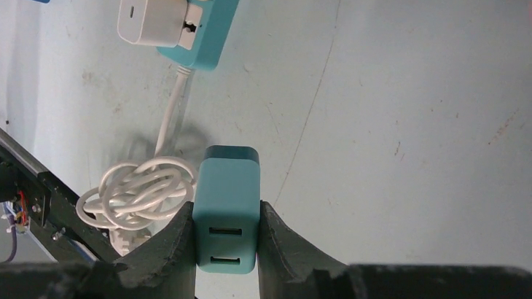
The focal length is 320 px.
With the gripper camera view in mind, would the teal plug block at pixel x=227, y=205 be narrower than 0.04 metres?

yes

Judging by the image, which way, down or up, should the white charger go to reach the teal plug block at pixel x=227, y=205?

down

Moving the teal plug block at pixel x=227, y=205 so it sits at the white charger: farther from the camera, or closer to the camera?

farther

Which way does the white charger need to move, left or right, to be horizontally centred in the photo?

right

